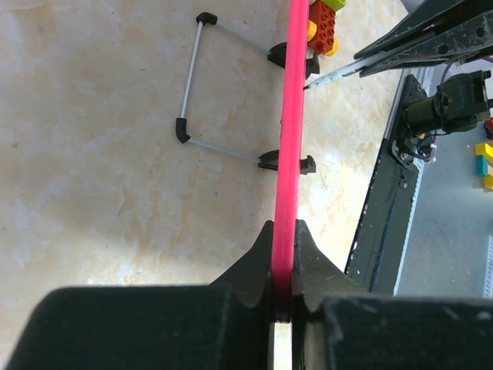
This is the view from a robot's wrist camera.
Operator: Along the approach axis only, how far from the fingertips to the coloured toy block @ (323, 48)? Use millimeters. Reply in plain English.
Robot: The axial distance from the jaws to the coloured toy block @ (323, 48) is 377 mm.
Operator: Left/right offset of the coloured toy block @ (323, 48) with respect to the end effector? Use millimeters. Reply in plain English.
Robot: The TCP must translate sideways to align with the coloured toy block @ (323, 48), by 55 mm right.
